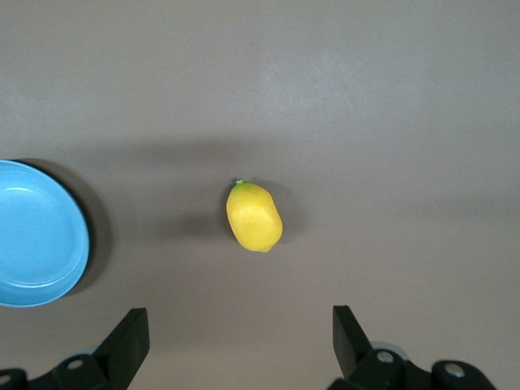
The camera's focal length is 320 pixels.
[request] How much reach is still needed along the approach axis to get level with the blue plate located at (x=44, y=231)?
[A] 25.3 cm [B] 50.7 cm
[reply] [A] 25.3 cm
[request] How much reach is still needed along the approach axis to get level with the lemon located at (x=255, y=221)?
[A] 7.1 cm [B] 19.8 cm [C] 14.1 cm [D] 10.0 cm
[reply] [B] 19.8 cm
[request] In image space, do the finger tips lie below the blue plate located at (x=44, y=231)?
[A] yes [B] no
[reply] [A] yes
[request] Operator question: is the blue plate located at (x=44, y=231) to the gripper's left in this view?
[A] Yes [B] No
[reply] [A] Yes
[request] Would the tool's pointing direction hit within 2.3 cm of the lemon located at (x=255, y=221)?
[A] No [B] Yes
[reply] [B] Yes
